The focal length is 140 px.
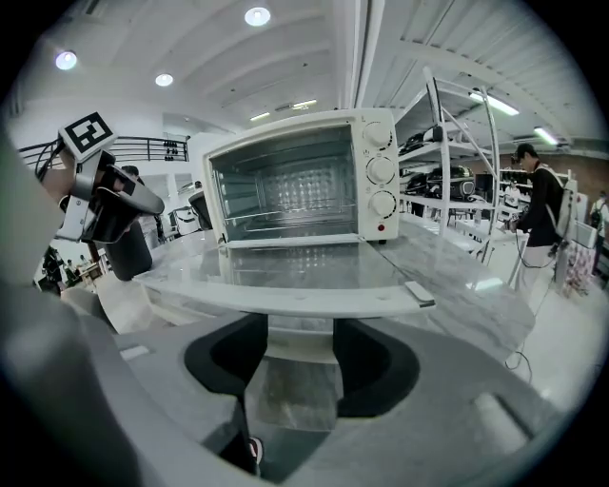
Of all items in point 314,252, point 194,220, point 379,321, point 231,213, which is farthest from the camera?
point 194,220

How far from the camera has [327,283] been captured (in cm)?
19.5

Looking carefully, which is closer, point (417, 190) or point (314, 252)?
point (314, 252)

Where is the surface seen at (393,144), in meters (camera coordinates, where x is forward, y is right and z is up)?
(0.198, 0.162, 0.167)

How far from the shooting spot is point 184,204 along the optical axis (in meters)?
4.310

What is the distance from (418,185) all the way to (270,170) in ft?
5.032

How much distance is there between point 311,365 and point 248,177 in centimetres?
50.1

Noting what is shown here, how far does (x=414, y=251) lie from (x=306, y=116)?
32.9cm

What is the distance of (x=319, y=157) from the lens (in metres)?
0.404

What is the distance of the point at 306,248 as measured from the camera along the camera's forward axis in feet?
1.082

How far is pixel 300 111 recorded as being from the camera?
5.444 meters

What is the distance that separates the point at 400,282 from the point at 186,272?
16.50 inches

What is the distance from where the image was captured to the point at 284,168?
0.473 m

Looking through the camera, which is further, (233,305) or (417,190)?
(417,190)

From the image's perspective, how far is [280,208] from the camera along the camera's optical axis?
21.07 inches

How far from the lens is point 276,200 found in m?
0.525

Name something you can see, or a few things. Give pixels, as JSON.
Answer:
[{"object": "long white handle bar", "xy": [284, 302]}, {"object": "wire rack", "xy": [276, 213]}]

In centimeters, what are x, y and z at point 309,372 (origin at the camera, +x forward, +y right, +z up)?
(9.6, 0.7, -11.4)
